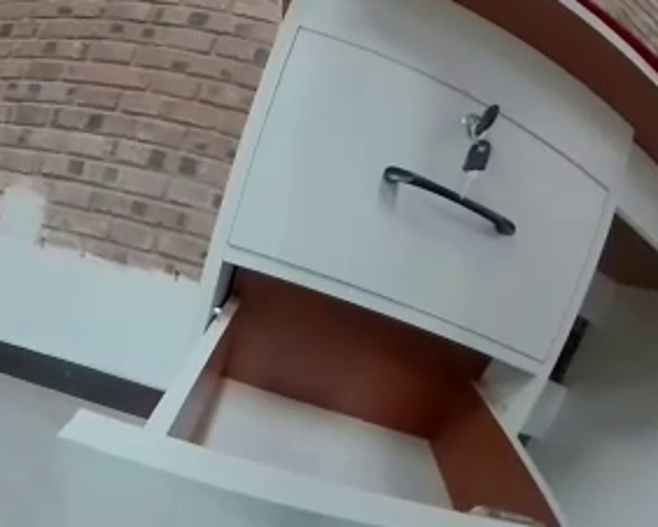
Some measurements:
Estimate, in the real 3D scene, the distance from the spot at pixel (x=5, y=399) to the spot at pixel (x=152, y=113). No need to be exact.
0.76 m
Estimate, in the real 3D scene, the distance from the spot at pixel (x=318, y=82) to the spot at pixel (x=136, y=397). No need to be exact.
0.78 m
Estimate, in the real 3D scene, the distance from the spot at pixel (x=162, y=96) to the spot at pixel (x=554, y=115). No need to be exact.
0.79 m
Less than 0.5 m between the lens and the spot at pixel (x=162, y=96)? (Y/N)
N
